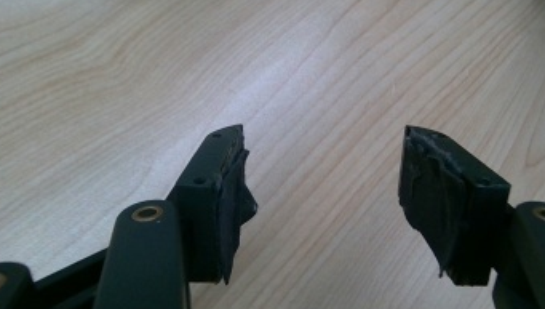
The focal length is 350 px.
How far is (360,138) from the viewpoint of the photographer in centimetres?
16.2

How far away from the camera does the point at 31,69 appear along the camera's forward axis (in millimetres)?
145

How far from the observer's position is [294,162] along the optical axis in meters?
0.153

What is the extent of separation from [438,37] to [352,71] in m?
0.062

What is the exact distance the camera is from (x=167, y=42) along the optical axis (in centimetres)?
15.9

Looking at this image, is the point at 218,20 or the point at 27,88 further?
the point at 218,20

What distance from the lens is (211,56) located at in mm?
161

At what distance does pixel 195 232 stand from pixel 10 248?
9.2cm

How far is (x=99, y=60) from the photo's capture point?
15.1 centimetres

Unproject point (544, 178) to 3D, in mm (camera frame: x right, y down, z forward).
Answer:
(143, 13, 175)

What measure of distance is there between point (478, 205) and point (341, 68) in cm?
11.6

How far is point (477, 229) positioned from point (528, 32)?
0.199m

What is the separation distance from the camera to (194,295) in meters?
0.131

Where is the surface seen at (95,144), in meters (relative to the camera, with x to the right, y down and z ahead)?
(-0.071, -0.004, 0.141)

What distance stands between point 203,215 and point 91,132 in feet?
0.301

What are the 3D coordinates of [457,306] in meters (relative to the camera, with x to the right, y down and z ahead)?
(0.080, 0.066, 0.147)

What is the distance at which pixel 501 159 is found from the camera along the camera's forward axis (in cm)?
17.3

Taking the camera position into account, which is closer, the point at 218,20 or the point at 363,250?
the point at 363,250

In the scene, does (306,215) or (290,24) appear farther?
(290,24)

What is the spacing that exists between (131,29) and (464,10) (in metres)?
0.187

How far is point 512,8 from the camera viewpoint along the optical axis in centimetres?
20.8
